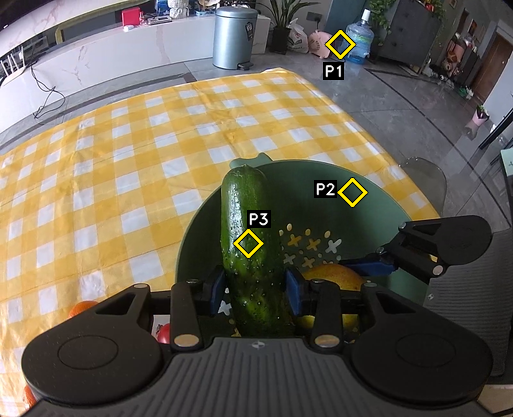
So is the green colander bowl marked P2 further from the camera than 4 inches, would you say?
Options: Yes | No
Yes
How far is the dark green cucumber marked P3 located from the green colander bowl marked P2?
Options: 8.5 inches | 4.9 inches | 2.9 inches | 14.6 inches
4.9 inches
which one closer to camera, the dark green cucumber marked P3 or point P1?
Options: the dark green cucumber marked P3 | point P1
the dark green cucumber marked P3
